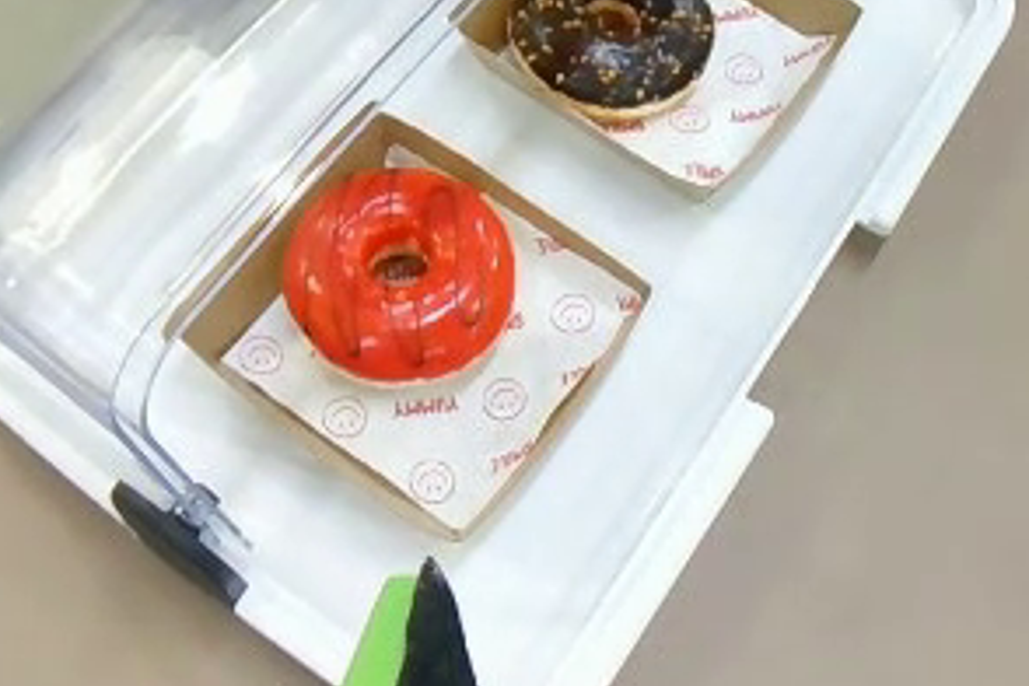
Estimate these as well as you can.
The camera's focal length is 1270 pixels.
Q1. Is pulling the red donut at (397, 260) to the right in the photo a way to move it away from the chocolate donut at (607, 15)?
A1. No

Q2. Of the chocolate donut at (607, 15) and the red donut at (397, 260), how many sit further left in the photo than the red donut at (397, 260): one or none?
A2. None

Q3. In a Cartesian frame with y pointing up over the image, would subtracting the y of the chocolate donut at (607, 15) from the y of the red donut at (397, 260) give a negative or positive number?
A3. Negative

